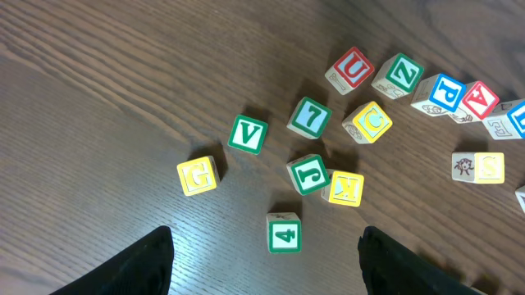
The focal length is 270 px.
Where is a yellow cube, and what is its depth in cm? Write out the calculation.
Location: (198, 170)
Endpoints: (180, 181), (216, 170)
Apparent span = √((216 - 180)² + (181 - 170)²) = 38 px
True span ≈ 3.4 cm
Depth = focal length · true span / apparent span = 270 · 3.4 / 38 = 24.2 cm
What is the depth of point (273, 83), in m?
0.28
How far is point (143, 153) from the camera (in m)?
0.27
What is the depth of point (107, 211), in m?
0.27
